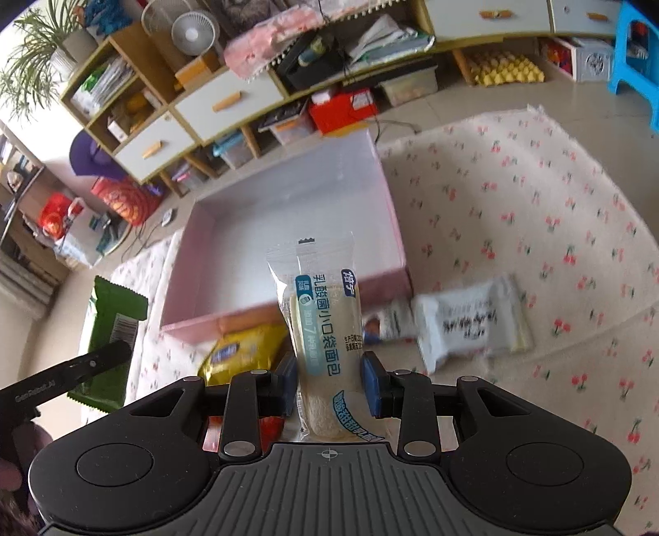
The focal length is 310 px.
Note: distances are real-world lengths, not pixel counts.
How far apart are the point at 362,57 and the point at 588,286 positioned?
946 mm

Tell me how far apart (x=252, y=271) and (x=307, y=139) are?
893mm

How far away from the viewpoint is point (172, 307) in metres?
0.309

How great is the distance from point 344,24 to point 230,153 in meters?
0.673

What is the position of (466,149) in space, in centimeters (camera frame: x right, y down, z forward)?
(15.5, -15.5, 30.4)

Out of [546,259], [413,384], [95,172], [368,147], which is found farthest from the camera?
[95,172]

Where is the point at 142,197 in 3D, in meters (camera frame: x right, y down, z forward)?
(-0.941, -0.434, 1.288)

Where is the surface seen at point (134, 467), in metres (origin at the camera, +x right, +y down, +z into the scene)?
(-0.039, 0.036, 0.043)

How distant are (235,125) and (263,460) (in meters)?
1.165

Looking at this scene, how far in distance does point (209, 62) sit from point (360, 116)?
0.572 meters

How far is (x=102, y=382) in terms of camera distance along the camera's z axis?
175 millimetres

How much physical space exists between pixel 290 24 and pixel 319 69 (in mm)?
187

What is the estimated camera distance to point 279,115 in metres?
0.979

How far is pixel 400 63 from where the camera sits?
79.5 centimetres

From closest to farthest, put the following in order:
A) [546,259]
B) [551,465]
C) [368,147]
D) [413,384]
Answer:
[551,465] < [413,384] < [546,259] < [368,147]

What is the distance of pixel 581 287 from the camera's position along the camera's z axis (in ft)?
0.604

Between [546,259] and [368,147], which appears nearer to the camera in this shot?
[546,259]

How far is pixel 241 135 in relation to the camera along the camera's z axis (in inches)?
41.88

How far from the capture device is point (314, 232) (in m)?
0.326

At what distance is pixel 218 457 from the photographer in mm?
54

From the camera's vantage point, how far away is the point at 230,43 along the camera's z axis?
2.600 ft

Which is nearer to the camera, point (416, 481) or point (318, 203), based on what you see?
point (416, 481)
